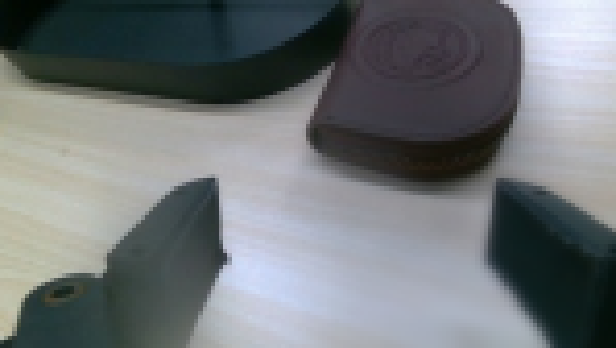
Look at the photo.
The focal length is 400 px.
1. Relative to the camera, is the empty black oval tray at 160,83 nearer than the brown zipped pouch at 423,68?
No
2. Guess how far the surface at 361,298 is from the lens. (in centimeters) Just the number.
15.1
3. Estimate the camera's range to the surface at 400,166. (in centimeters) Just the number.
17.0
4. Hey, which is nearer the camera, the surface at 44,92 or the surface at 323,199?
surface at 323,199
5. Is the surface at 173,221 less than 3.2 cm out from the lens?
No
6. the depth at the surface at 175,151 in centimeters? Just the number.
21.9
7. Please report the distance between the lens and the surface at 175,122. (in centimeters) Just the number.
23.3
